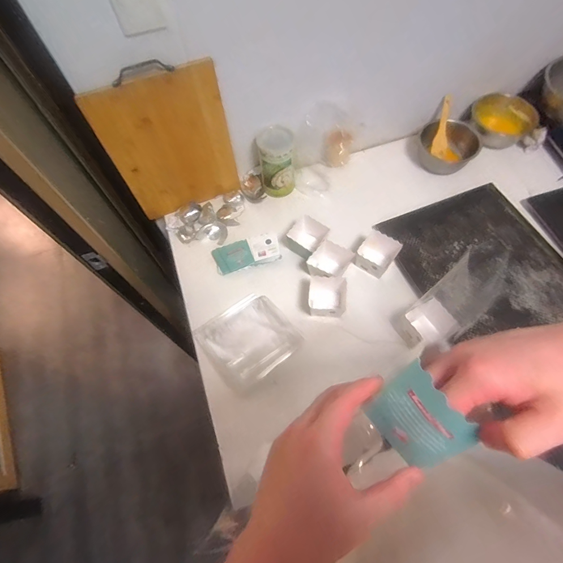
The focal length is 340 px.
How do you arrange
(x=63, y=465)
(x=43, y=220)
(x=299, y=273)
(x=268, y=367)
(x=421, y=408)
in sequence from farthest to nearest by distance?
(x=63, y=465) > (x=299, y=273) > (x=268, y=367) > (x=43, y=220) > (x=421, y=408)

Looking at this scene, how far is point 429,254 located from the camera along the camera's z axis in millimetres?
968

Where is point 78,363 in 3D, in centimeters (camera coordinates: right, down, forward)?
(-106.6, 43.0, 179.0)

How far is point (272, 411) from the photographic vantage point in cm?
79.0

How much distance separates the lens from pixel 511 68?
4.225 feet

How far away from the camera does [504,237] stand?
38.88 inches

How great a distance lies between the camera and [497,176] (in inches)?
43.47

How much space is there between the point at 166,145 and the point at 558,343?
90.8cm

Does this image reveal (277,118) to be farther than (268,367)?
Yes

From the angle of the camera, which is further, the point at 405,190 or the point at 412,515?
the point at 405,190

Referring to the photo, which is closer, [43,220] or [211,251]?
[43,220]

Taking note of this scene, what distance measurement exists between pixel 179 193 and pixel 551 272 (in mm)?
1071

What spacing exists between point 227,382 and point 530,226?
956 mm

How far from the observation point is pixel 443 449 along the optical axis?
0.29 metres

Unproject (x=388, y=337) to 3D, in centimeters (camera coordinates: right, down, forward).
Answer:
(27.6, 14.3, 87.6)

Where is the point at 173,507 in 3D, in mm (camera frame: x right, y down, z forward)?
(-469, 977, 1476)

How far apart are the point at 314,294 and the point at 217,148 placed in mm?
481

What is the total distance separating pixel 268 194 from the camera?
106.9 centimetres

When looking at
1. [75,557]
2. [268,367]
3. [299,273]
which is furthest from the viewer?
[75,557]

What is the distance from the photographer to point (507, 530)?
251mm

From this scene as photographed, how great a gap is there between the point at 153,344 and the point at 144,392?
0.25 metres

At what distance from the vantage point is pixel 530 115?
1.11 m

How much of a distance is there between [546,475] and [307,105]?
0.95 m
